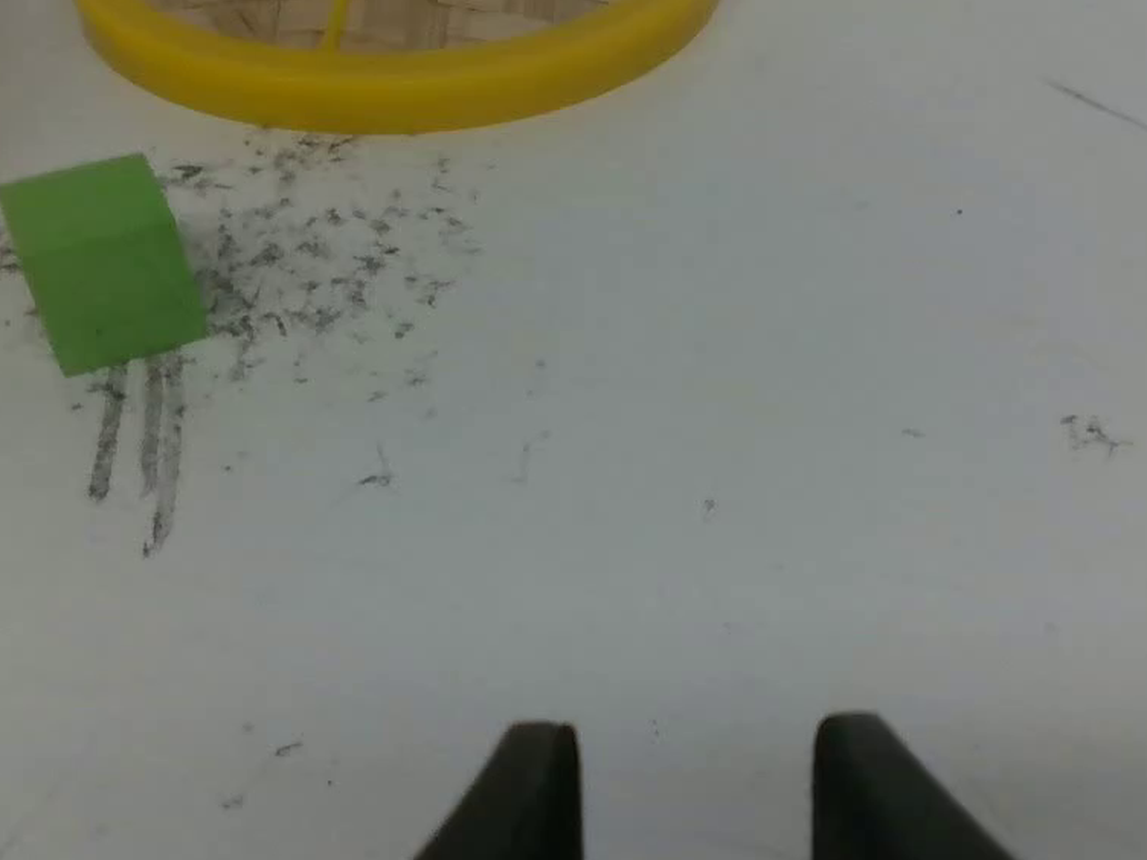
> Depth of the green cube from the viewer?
Maybe 323 mm.
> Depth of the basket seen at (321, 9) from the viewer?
Maybe 425 mm.
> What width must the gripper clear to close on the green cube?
Maybe 35 mm.
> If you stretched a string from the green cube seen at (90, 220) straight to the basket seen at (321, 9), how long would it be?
Straight line: 135 mm.
